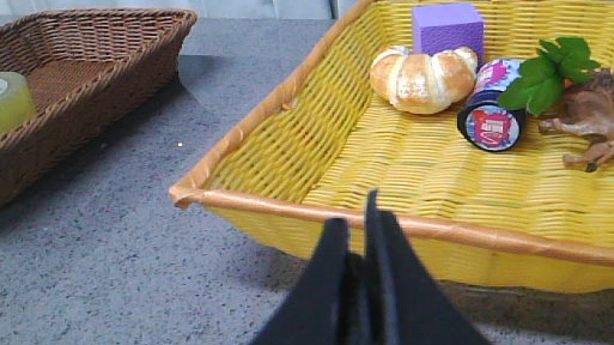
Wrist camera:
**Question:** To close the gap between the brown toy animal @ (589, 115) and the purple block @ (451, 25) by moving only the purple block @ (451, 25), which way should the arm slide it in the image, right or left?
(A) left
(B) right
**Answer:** (B) right

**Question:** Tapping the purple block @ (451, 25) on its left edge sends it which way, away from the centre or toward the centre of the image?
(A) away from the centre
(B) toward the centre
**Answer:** (A) away from the centre

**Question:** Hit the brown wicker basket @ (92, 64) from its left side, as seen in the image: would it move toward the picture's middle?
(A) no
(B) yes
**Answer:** (B) yes

